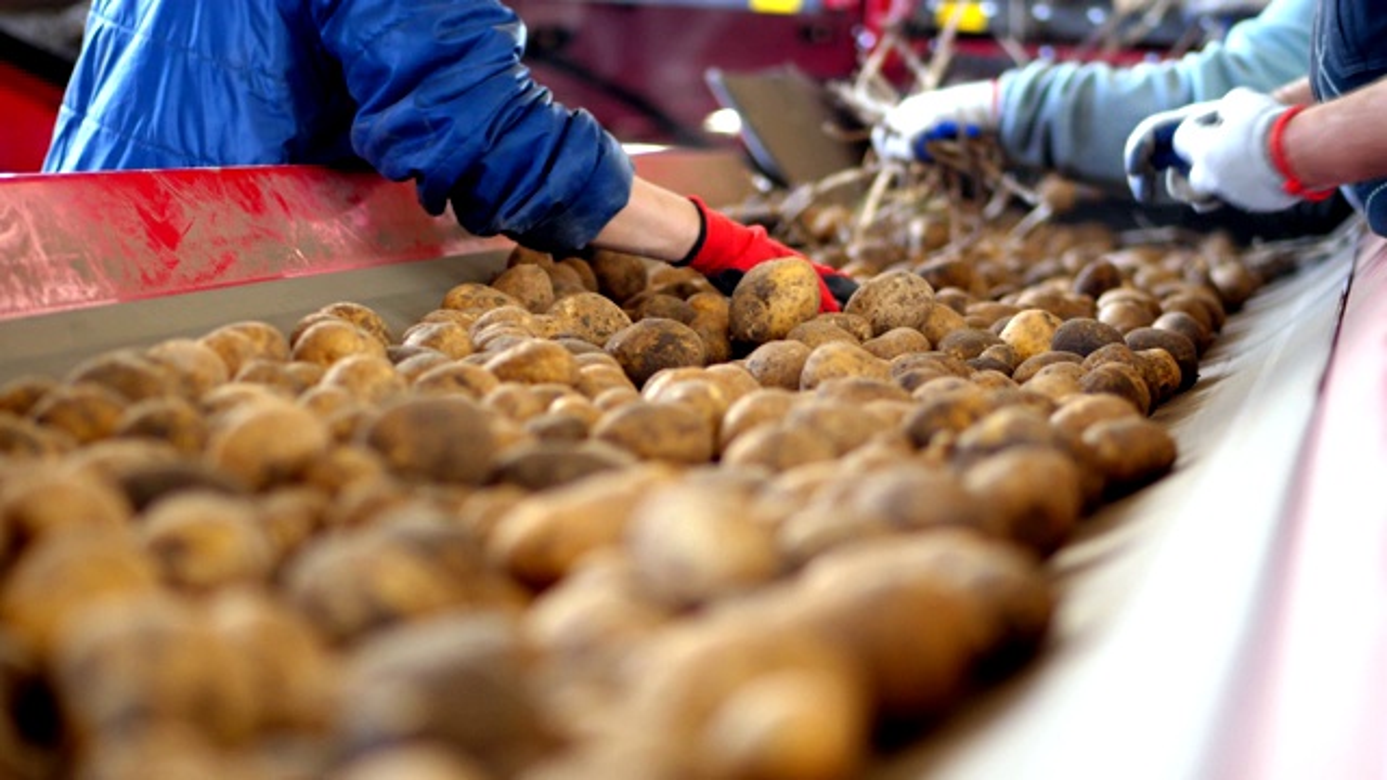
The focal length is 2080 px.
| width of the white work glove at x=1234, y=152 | 0.1 meters |
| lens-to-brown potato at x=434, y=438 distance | 1.2 meters |
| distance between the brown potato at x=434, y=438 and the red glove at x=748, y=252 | 0.8 meters |
